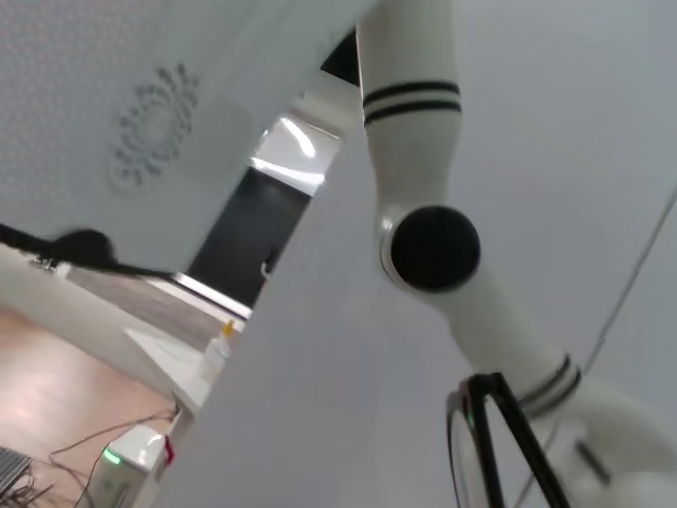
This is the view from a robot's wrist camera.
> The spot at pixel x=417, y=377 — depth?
68.5 centimetres
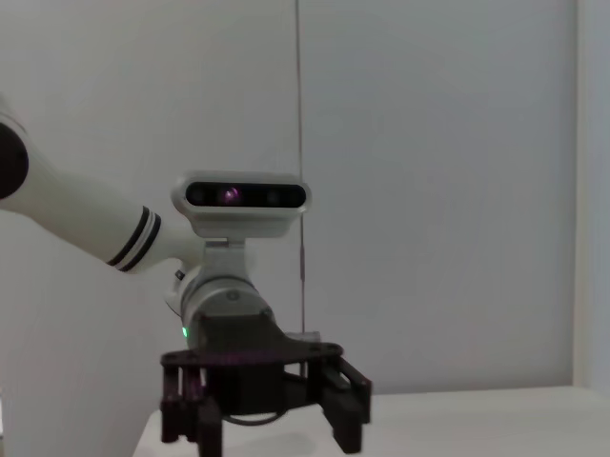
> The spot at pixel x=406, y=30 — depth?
72.6 centimetres
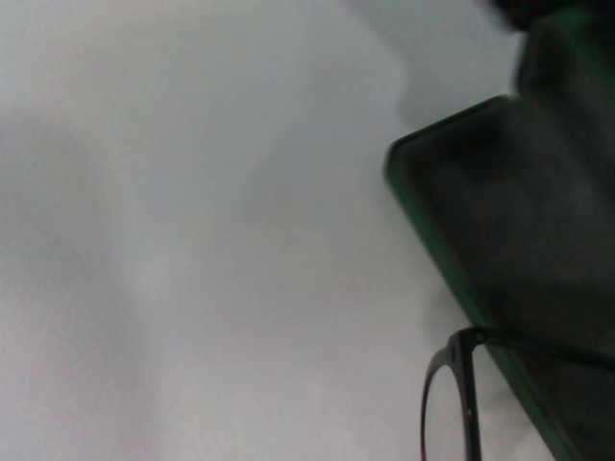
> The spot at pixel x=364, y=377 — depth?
23.5 centimetres
